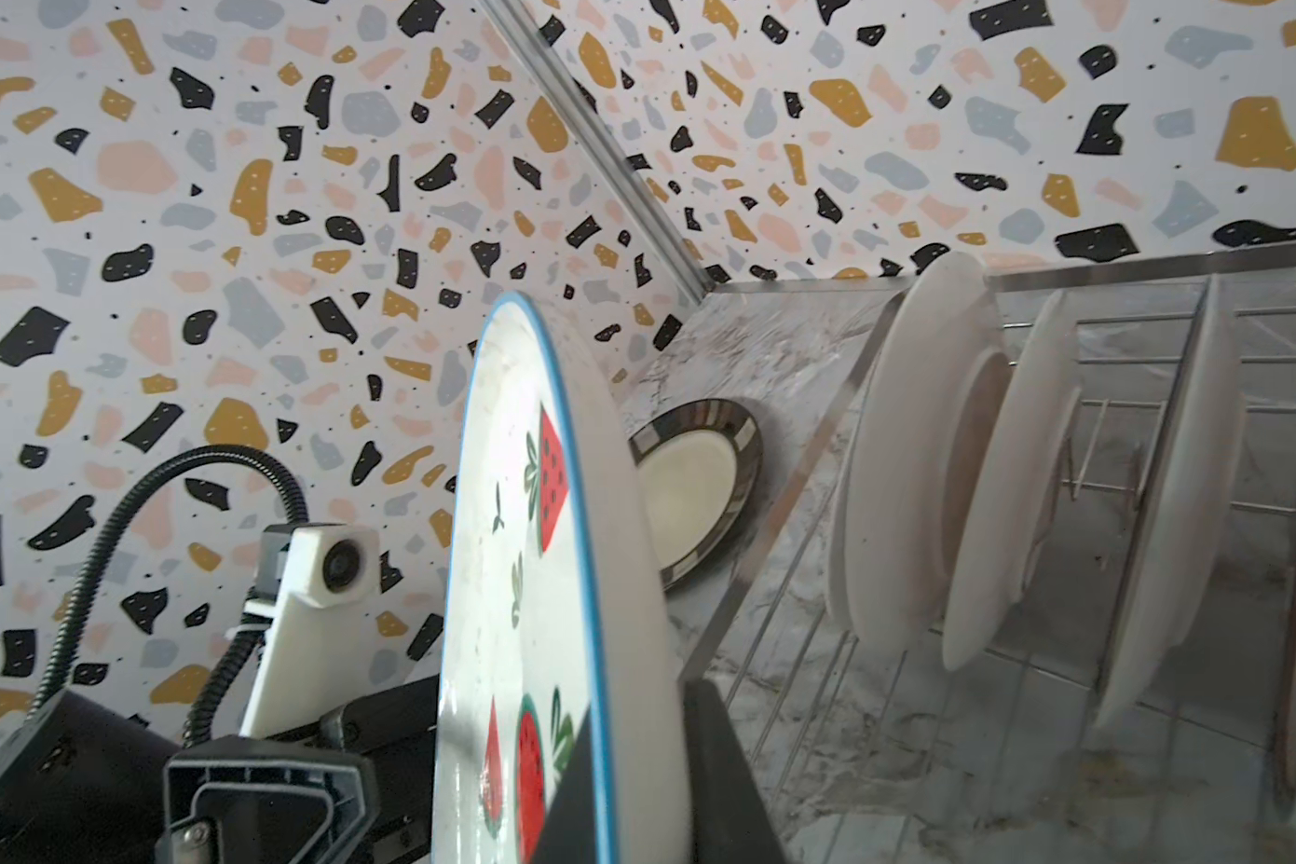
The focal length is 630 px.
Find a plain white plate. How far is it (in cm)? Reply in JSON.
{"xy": [913, 459], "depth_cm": 28.0}
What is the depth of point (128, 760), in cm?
26.2
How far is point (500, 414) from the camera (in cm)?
18.7
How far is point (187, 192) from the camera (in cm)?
64.9
